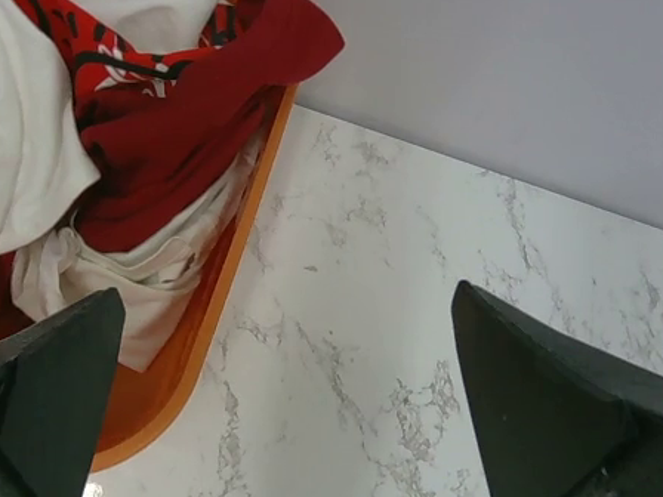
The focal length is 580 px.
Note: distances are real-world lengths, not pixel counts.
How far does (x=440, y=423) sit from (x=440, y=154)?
0.279 metres

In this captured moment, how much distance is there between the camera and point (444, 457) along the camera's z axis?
1.705 ft

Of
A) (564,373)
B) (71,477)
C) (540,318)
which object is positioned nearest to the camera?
(564,373)

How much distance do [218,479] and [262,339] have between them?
12.0 cm

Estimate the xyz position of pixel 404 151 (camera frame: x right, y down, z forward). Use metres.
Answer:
(0.077, -0.104, 0.623)

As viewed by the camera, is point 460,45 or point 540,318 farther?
point 540,318

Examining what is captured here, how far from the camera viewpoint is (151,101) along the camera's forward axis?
1.136ft

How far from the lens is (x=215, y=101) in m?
0.329

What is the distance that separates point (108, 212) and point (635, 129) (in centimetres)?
46.6

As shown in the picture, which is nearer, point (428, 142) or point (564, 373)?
point (564, 373)

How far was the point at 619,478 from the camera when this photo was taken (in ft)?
0.256

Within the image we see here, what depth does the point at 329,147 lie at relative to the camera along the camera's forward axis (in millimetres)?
600

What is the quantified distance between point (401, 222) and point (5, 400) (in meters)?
0.522

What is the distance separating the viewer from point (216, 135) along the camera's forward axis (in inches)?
14.08

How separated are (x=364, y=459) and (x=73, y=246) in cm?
29.7

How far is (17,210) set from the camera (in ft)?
1.151

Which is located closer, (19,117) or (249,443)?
(19,117)

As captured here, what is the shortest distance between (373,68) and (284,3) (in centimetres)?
19.7

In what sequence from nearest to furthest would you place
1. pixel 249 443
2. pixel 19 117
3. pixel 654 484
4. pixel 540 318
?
pixel 654 484 < pixel 19 117 < pixel 249 443 < pixel 540 318

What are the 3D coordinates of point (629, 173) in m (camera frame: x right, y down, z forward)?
(0.301, -0.076, 0.603)

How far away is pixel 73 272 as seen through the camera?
0.388 m

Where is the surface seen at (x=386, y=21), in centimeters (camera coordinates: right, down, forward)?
(4.7, -19.2, 48.8)

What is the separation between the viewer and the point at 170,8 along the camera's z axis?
35.2cm
